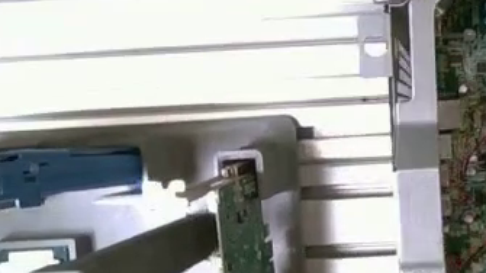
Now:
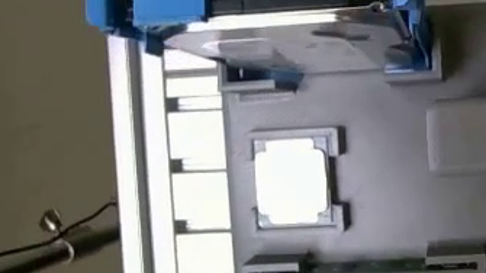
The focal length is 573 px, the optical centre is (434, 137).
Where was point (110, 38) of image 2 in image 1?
out of view
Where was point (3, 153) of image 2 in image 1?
out of view
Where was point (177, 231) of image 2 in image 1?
out of view
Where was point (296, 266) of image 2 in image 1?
out of view
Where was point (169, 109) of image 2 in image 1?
out of view
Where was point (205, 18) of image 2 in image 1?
out of view
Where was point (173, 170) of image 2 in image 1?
out of view
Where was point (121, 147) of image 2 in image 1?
out of view
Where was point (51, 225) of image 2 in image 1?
out of view
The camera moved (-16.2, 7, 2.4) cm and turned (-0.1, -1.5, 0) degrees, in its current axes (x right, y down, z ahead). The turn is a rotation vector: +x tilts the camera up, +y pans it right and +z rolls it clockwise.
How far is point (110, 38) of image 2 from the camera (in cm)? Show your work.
In image 1: out of view, so can't triangulate
Depth by eye: about 36.5 cm
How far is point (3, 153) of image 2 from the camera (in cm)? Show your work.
In image 1: out of view, so can't triangulate
Depth by eye: about 124.7 cm
